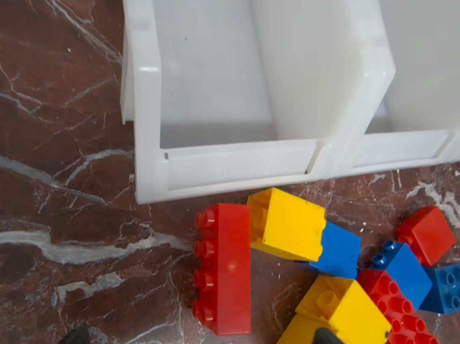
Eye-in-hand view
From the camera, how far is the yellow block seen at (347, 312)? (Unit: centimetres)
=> About 16.4 cm.
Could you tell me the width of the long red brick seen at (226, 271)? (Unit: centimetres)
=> About 3.2 cm.
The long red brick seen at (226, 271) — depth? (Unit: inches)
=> About 5.7 in.
